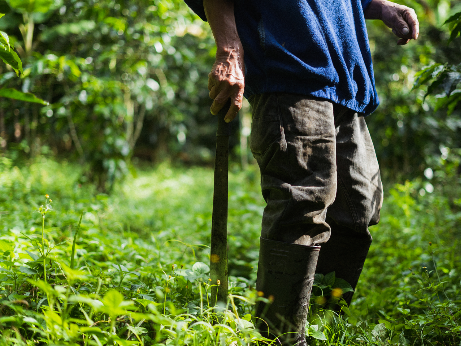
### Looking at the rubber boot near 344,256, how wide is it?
Around 12.9 centimetres across.

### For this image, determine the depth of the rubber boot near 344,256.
It's roughly 109.8 centimetres from the lens.

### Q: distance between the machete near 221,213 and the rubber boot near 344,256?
I get 37.7 centimetres.

